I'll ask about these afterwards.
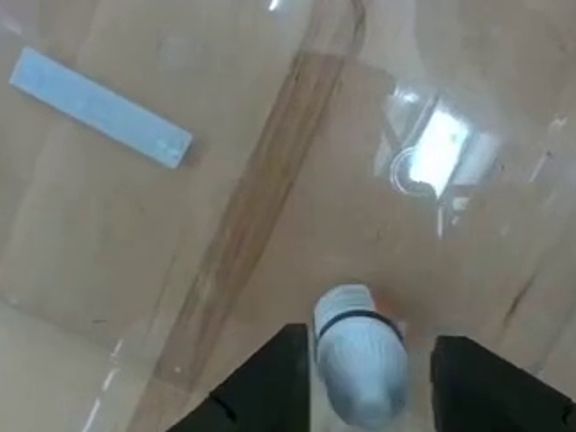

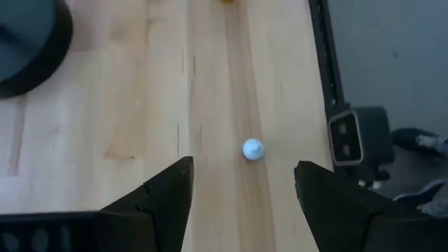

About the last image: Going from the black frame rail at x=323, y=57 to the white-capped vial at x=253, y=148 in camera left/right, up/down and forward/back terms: 8.2 centimeters to the left, 9.3 centimeters down and 5.2 centimeters back.
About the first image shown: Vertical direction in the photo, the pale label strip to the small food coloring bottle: down.
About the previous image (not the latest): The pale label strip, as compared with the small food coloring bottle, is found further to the left in the image.
